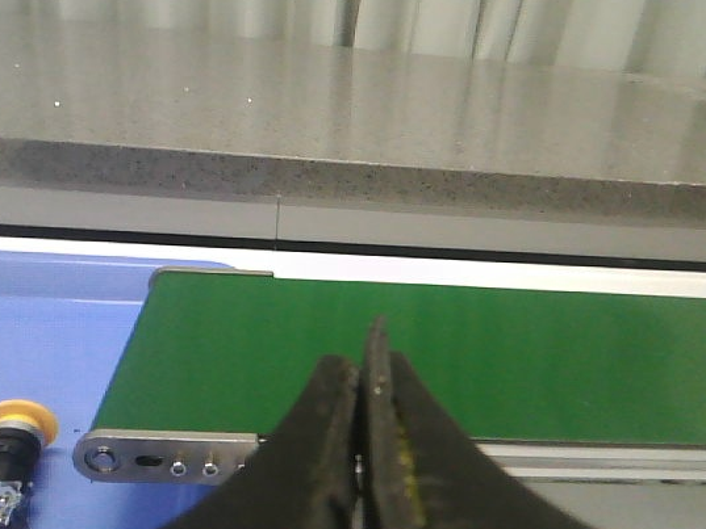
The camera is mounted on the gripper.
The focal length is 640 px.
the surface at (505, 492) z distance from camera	7 centimetres.
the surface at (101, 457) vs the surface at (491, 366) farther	The surface at (491, 366).
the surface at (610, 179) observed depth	60 centimetres.
